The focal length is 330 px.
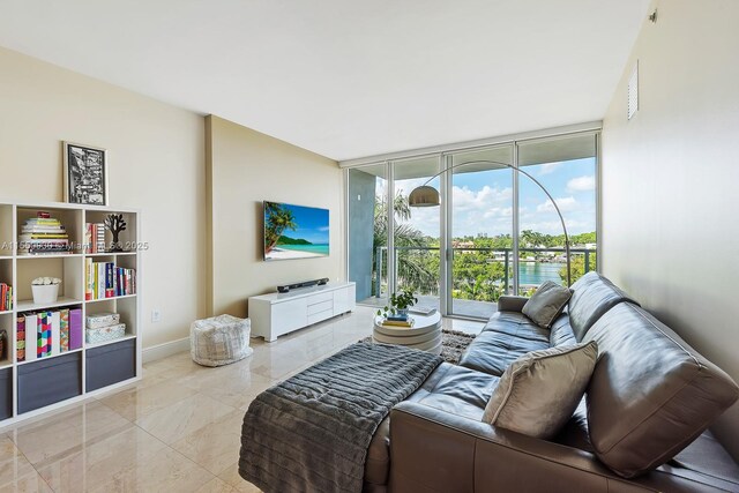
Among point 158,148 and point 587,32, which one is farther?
point 158,148

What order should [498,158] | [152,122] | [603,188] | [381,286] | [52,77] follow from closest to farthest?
[52,77]
[152,122]
[603,188]
[498,158]
[381,286]

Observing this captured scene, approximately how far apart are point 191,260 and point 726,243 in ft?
13.1

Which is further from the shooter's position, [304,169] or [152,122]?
[304,169]

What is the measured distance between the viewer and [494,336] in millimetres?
2484

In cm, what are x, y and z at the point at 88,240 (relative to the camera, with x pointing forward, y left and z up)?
(253, 216, 4)

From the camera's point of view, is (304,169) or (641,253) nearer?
(641,253)

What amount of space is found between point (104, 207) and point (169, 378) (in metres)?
1.49

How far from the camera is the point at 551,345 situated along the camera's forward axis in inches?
90.7

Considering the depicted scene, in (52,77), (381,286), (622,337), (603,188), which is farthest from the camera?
(381,286)

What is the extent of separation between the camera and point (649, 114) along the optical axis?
6.62 feet

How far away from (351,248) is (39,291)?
13.4 feet

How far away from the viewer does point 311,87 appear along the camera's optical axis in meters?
2.97

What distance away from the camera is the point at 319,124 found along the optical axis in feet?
12.8

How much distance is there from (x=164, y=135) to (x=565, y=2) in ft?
11.4

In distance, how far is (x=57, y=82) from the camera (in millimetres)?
2605

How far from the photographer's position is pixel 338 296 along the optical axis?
4926 millimetres

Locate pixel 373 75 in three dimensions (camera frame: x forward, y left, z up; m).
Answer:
(2.77, -0.03, 1.43)

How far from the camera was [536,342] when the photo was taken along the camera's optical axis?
2414 millimetres

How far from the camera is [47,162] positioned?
2.57 meters

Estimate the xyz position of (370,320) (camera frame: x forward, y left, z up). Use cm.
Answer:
(477, -1, -107)

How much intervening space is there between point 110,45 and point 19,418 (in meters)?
2.57

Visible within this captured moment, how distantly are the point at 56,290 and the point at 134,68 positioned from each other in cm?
179
